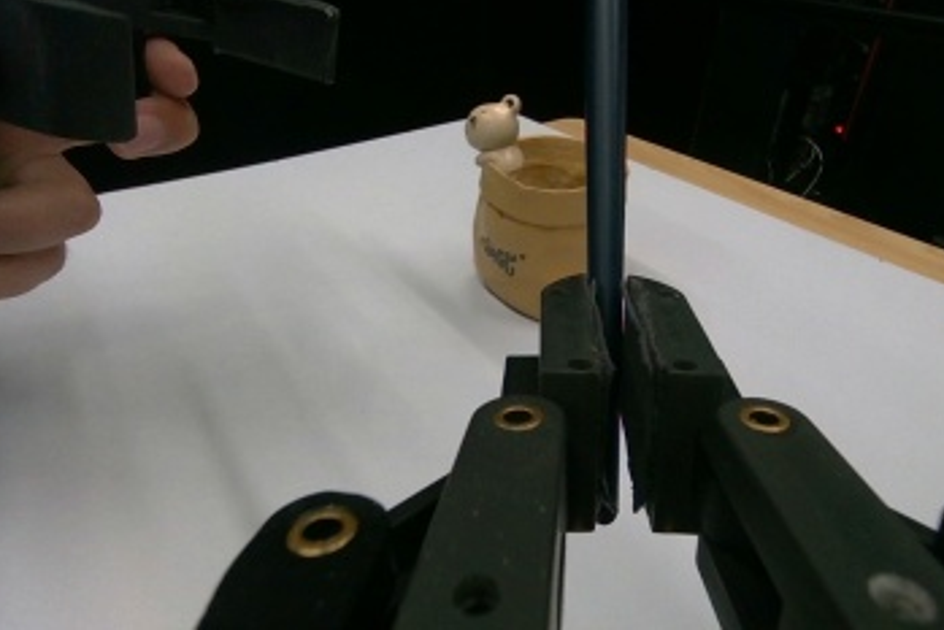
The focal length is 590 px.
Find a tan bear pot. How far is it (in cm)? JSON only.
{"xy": [531, 250], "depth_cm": 28.9}
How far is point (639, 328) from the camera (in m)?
0.088
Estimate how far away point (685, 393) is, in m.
0.075
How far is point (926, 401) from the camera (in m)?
0.271
